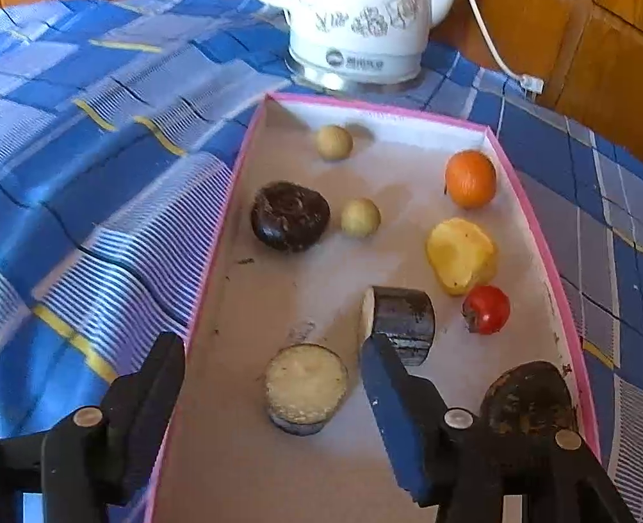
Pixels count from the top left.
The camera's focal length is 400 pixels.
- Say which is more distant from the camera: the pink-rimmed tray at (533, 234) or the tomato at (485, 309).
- the pink-rimmed tray
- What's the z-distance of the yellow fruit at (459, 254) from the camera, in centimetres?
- 21.3 centimetres
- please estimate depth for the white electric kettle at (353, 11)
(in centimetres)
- 30.6 centimetres
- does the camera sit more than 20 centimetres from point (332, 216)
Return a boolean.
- true
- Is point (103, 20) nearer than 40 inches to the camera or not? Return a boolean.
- true
